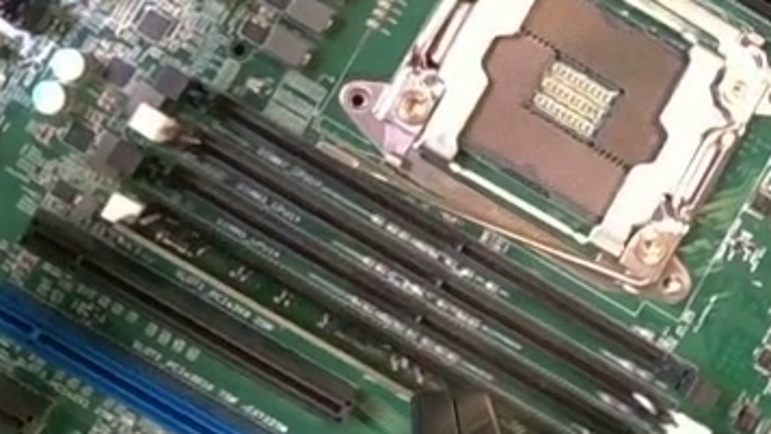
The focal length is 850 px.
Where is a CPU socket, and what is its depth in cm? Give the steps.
Position in the image: (571, 100)
Endpoints: (428, 19), (713, 182)
Apparent size = √((713 − 428)² + (182 − 19)²) = 328 px
Physical size ≈ 8.4 cm
Distance = focal length × physical size ÷ apparent size = 850 × 8.4 ÷ 328 = 21.8 cm
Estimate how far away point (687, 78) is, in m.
0.22
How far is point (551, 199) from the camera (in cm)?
21.9
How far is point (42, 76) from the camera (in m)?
0.22
